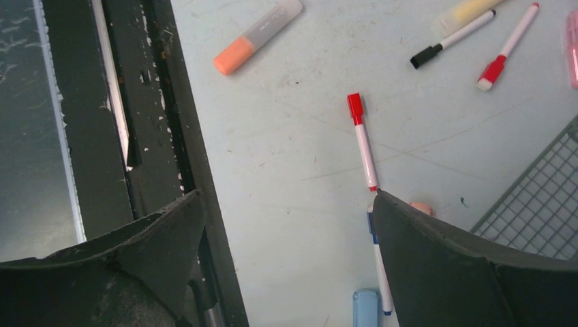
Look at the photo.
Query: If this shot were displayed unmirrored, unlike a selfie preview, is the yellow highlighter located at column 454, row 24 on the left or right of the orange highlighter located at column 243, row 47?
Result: right
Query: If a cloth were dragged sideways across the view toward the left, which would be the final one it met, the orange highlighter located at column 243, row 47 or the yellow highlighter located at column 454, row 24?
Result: the orange highlighter
